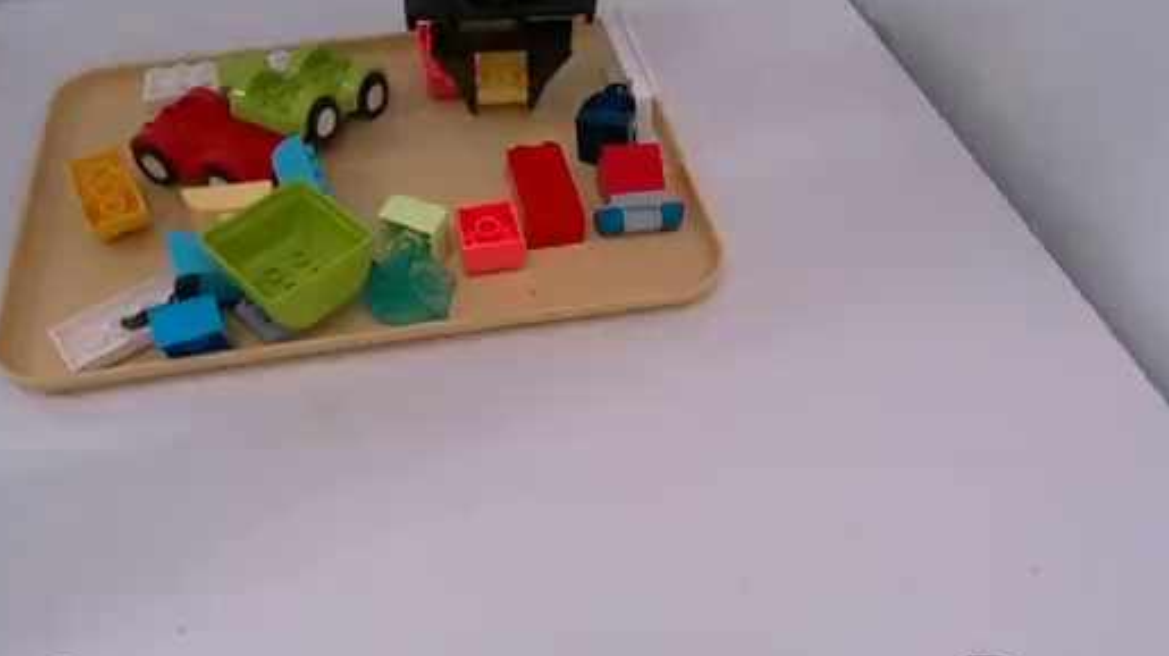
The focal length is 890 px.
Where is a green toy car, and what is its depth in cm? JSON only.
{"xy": [303, 91], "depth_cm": 51.3}
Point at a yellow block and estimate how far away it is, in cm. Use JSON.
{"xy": [105, 189], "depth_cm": 49.4}
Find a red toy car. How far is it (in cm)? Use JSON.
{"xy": [191, 144], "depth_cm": 50.6}
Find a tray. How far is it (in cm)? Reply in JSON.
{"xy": [430, 150], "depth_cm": 54.3}
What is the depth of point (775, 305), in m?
0.47
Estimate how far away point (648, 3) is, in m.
0.65
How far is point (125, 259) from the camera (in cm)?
48.8
